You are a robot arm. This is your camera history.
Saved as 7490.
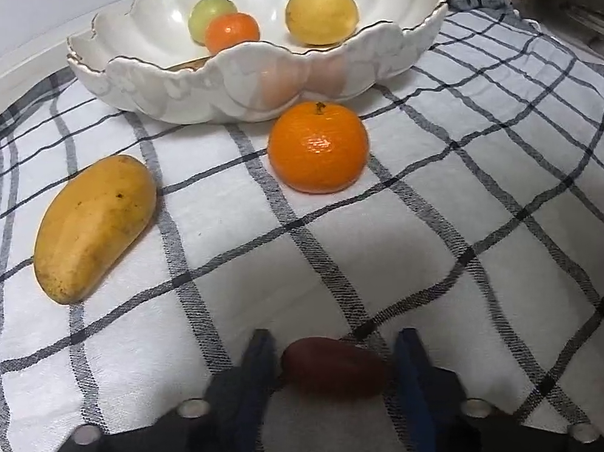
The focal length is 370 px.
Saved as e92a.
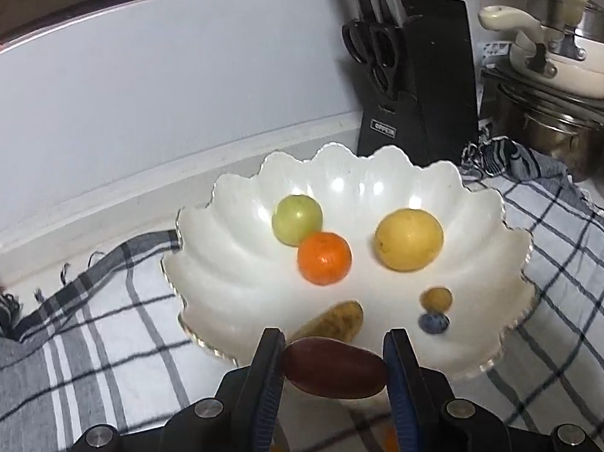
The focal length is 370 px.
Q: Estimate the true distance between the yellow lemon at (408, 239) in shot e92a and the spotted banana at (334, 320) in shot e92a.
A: 3.7 inches.
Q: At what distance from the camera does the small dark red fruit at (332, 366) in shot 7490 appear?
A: 4.3 inches.
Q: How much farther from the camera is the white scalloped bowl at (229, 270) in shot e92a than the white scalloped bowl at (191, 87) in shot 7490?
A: 6.3 inches.
